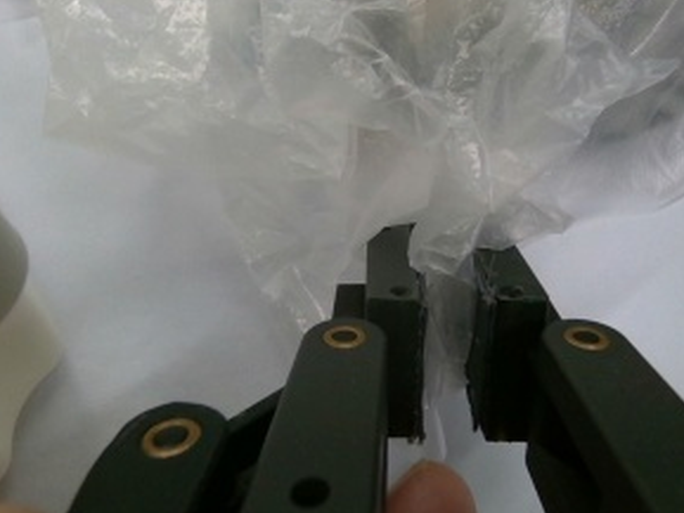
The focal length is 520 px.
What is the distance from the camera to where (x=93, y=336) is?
114mm

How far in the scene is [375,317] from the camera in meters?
0.079

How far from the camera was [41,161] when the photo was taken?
0.139m

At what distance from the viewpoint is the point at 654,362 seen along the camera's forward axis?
11.5 cm

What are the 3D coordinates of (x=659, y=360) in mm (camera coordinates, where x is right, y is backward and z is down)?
(75, -115, 25)

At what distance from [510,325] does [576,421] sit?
0.020 metres

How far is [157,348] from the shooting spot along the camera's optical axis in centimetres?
11.3

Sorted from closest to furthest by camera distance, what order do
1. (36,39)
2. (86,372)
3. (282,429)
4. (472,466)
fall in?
(282,429)
(472,466)
(86,372)
(36,39)

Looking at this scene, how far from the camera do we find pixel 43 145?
0.140 meters

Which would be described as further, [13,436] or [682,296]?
[682,296]

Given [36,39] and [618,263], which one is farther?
[36,39]

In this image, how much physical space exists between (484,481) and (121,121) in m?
0.113

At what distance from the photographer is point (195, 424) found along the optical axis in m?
0.062

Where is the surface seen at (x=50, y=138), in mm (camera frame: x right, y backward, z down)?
(-74, -137, -30)

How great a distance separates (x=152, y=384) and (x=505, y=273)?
0.245 ft

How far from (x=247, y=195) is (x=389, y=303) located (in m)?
0.051

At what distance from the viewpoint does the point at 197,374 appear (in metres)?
0.110

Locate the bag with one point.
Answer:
[389, 109]
